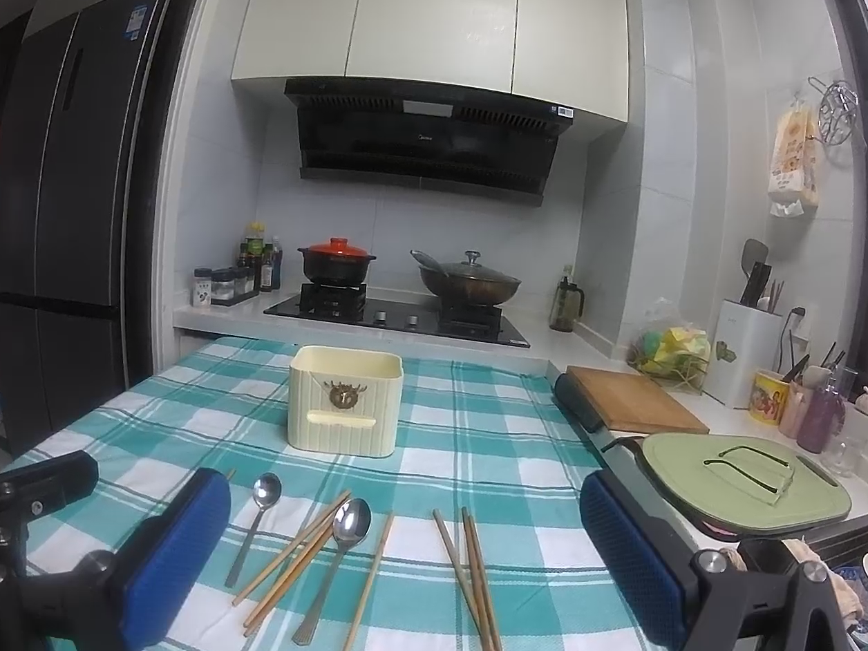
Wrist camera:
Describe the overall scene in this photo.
This is a kitchen with a stove, a black range hood and pale cabinets at the back. In front, a table with a teal and white checked cloth holds a cream container, metal spoons and several wooden sticks that look like chopsticks. More kitchen items stand on the counter to the right, and a tall dark fridge is on the left.
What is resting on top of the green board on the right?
A pair of glasses is resting on the green board.
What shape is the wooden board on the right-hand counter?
The wooden board is rectangular.
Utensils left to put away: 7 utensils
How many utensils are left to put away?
There are 7 utensils left to put away.
Does the cream utensil holder near (x=346, y=410) measure less than 10 cm from side to side? True or false?
False
